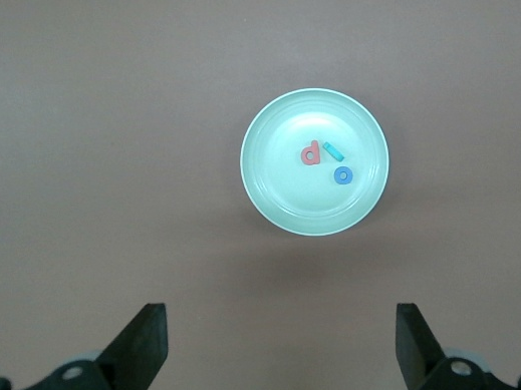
Teleop check — nudging the hand 50 cm forward, would it still be short of the blue plate at (314,160)? Format: JSON
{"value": false}

From the wrist camera's point of view, how high or low is the blue plate at (314,160) relative to the gripper's aim? (in centimeters) Round it. Format: JSON Count down as positive.
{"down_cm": -3}

hmm, the blue plate at (314,160)... left of my hand or right? Format: JSON
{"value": "right"}

